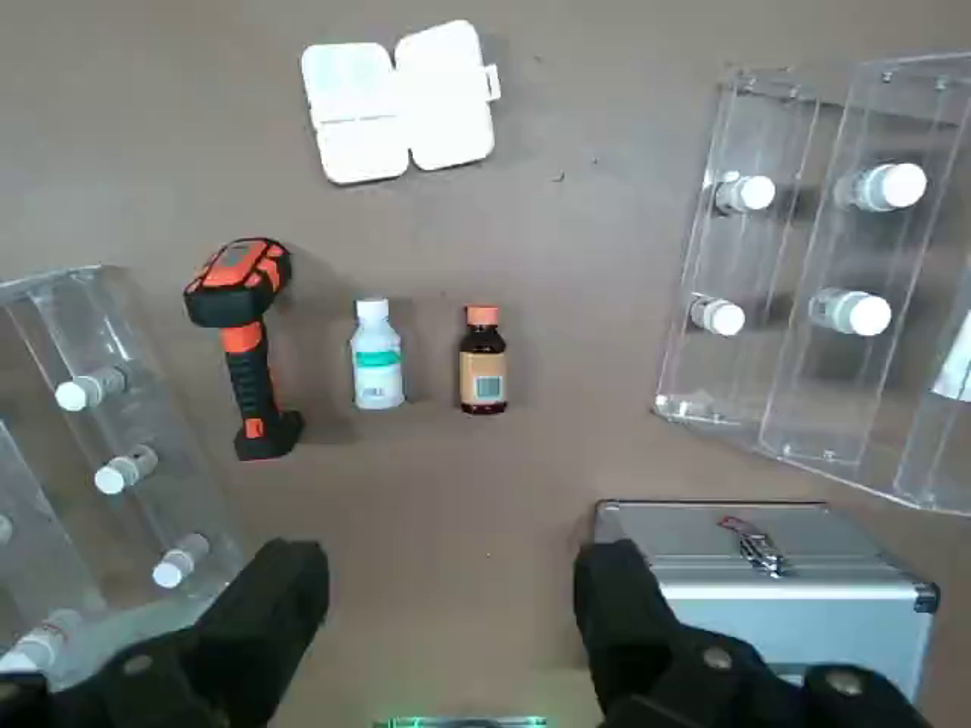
<question>Tell me the width of the brown bottle located at (483, 348) in the real world. In meters, please. Format: JSON</question>
<answer>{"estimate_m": 0.04}</answer>
<question>How long is the white bottle located at (375, 342), in meters? Format: JSON</question>
<answer>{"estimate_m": 0.10}</answer>
<question>Longest side of the brown bottle located at (483, 348) — how long, in meters? Format: JSON</question>
<answer>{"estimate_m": 0.10}</answer>
<question>Estimate the distance that separates the white bottle located at (375, 342) and the brown bottle located at (483, 348). In meters, please. Format: JSON</question>
<answer>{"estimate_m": 0.10}</answer>
<question>Depth estimate for the orange-and-black barcode scanner, please. In meters, please. Format: JSON</question>
<answer>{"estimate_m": 0.46}</answer>
<question>Judging by the image, how wide do you think the white bottle located at (375, 342) is, in meters? Format: JSON</question>
<answer>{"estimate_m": 0.04}</answer>
